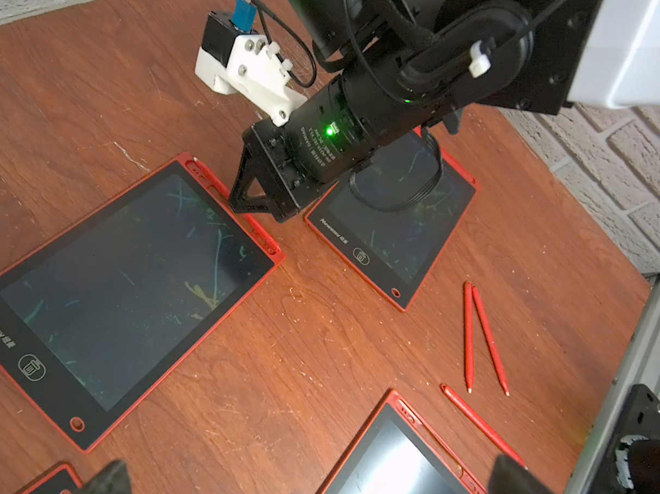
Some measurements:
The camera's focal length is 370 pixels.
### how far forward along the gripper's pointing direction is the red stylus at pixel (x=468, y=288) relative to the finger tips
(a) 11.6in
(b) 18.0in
a

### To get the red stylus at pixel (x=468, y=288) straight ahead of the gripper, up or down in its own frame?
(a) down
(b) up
a

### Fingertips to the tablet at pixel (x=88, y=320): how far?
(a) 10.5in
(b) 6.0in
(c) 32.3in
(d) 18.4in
a

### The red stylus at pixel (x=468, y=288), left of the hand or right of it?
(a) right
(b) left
a

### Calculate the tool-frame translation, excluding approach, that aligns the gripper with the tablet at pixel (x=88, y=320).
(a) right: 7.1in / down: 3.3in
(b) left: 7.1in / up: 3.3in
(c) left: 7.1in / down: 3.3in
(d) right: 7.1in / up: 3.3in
c

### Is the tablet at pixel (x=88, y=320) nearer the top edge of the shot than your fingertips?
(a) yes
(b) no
a

